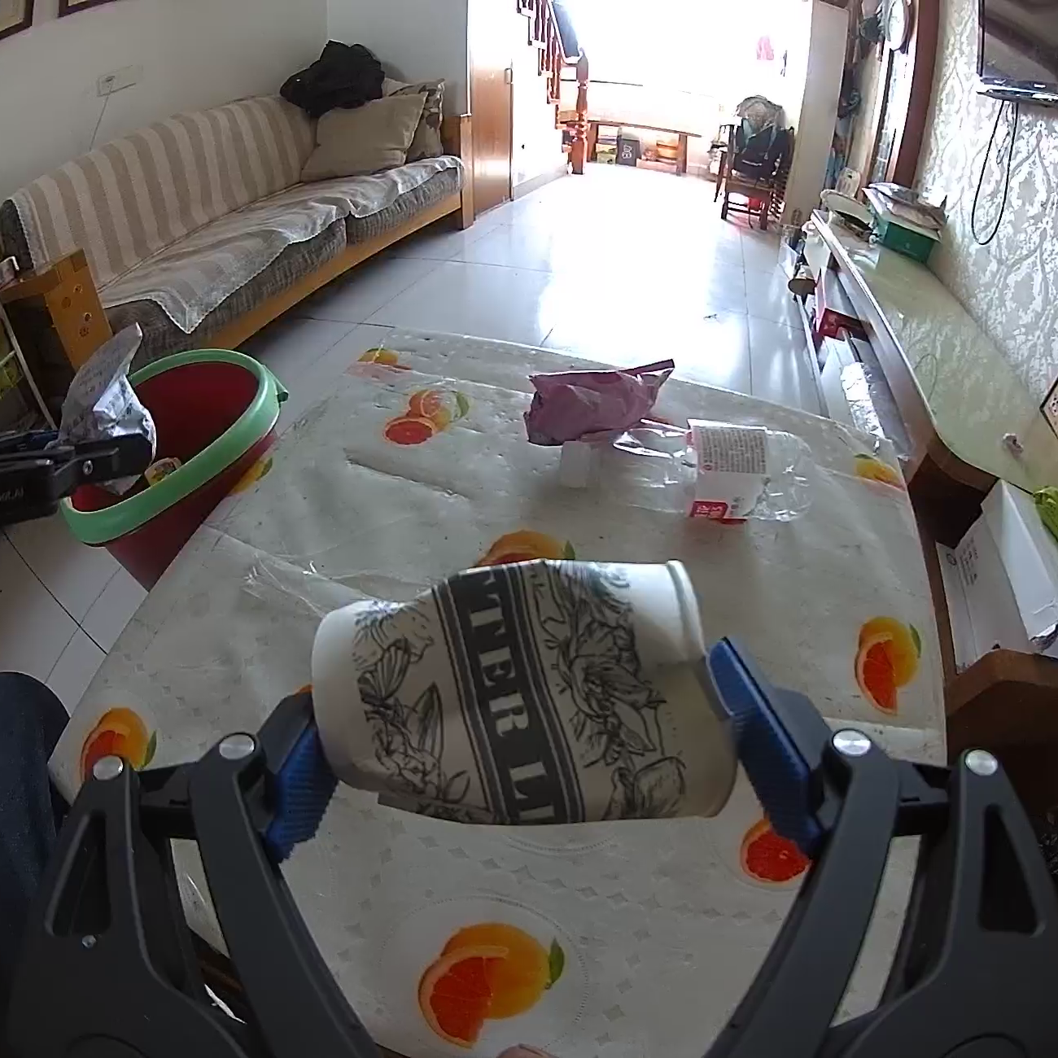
Query: teleop here, will the pink wrapper fit between the pads at 20 mm open? Answer yes or no.
Result: no
Query: Which lies at a shorter distance from the camera: the fruit-print cloth or the pink wrapper?
Result: the fruit-print cloth
